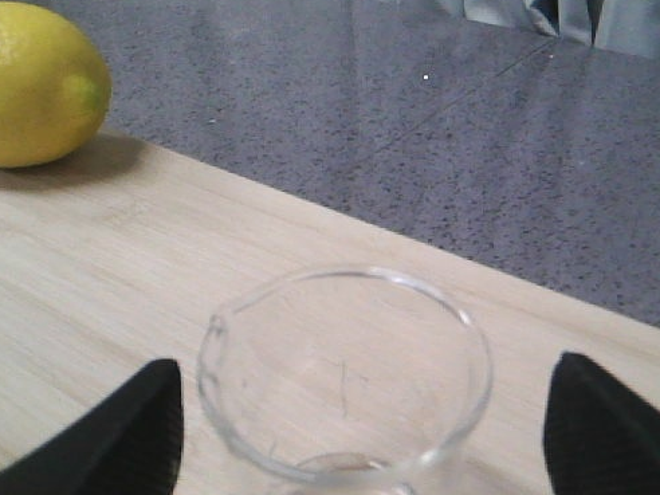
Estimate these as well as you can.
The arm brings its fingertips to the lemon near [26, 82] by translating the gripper 125 millimeters to the left, 34 millimeters up and 146 millimeters forward.
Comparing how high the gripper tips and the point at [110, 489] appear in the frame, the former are higher.
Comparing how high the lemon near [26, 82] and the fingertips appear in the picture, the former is higher.
